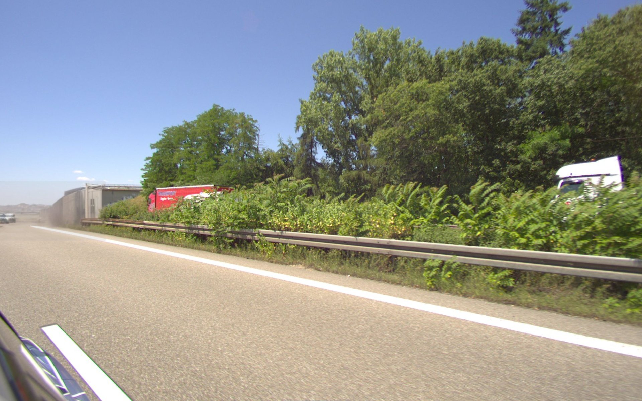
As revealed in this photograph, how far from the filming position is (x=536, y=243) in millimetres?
5620

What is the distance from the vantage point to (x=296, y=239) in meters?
8.29

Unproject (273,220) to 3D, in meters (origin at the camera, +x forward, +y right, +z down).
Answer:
(8.85, -1.14, 0.53)

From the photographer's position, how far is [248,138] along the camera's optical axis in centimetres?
5436

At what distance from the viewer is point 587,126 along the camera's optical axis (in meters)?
26.6

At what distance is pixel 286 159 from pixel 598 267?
57.5 metres

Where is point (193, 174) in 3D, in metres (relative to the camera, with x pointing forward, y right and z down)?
(59.10, -21.78, -4.24)

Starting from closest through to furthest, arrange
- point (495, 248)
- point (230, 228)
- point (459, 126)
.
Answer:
point (495, 248), point (230, 228), point (459, 126)

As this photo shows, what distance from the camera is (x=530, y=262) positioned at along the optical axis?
199 inches

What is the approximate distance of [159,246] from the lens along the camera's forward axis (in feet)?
38.6

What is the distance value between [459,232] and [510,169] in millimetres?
23559

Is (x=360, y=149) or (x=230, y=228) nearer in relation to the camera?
(x=230, y=228)

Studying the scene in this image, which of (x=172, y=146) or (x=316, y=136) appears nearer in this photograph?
(x=316, y=136)

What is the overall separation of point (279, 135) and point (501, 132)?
126ft

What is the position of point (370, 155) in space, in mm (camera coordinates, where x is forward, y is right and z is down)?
(45726, 7492, -5889)

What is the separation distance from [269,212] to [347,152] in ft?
147

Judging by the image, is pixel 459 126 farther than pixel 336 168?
No

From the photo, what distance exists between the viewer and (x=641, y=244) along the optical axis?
14.1 ft

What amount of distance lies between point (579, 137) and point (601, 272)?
99.7ft

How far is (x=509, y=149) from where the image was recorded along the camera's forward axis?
26209mm

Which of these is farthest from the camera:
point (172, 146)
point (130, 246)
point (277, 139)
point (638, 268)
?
point (172, 146)

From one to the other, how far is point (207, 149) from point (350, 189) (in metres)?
29.5

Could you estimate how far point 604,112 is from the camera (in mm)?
25485
